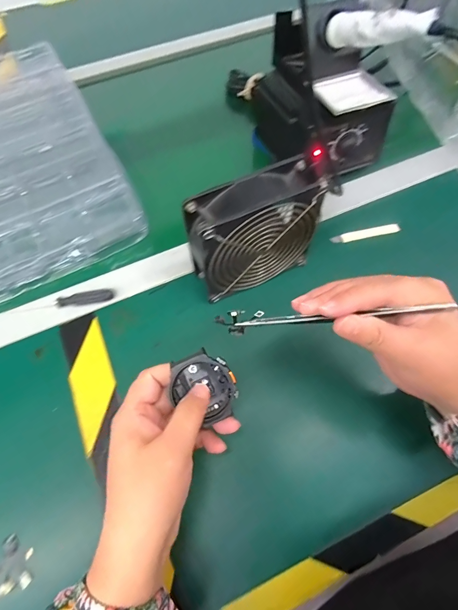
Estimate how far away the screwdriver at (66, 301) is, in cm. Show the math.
Opposite edges: (17, 310), (114, 297)
Actual size across the line of sight ≈ 10.6 cm
Apparent size = sqrt((114 - 17)^2 + (310 - 297)^2) = 98 px
Focal length ≈ 330 px
Distance from the camera = focal length * actual size / apparent size = 330 * 10.6 / 98 = 35.7 cm
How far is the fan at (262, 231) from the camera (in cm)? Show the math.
Opposite edges: (192, 256), (340, 188)
Actual size across the line of sight ≈ 15.9 cm
Apparent size = sqrt((340 - 192)^2 + (256 - 188)^2) = 163 px
Distance from the camera = focal length * actual size / apparent size = 330 * 15.9 / 163 = 32.2 cm
